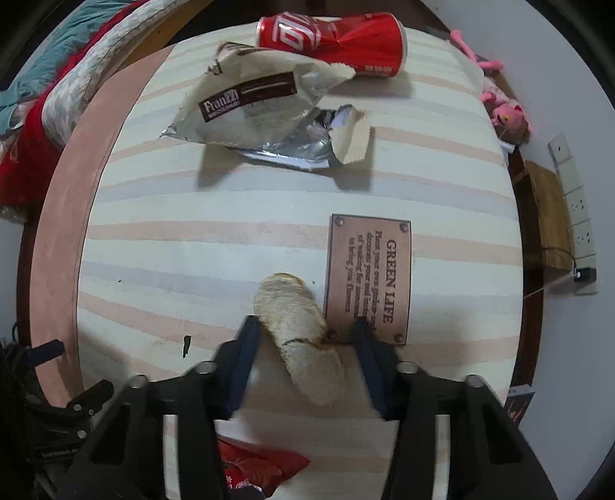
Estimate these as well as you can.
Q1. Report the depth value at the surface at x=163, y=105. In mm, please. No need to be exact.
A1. 164 millimeters.

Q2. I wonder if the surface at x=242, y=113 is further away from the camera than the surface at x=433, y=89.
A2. No.

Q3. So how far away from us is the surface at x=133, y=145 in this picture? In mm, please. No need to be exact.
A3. 160 millimeters.

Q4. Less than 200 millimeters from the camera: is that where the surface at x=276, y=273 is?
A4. Yes.

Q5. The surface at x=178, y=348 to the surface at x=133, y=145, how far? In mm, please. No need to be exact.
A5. 187 millimeters.

